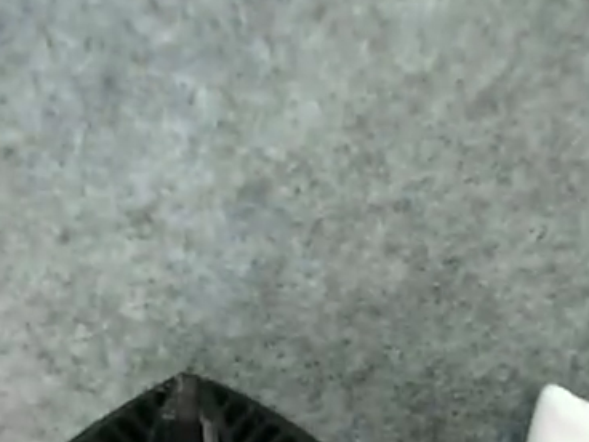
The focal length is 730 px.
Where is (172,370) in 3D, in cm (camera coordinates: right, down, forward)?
(-2.0, 2.4, 11.5)

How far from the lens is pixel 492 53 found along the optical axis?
112mm

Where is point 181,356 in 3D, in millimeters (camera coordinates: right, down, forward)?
(-18, 22, 115)

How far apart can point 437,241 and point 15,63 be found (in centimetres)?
6.9

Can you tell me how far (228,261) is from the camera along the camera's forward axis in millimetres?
113

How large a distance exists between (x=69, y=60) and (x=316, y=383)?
0.063 metres

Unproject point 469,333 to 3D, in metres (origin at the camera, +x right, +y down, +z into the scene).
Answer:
(0.029, 0.019, 0.122)

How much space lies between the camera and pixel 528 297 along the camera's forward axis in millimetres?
122

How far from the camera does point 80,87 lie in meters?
0.104

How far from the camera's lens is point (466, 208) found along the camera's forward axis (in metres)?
0.117

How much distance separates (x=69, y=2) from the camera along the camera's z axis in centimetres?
10.2

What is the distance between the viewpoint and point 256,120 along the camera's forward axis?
0.358ft

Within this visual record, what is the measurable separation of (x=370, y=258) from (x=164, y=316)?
0.111 ft

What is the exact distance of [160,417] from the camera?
11.0cm

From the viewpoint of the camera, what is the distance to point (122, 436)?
0.345ft

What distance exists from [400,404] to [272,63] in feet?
0.195

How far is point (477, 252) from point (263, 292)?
0.035 meters

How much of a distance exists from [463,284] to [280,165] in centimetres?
3.6
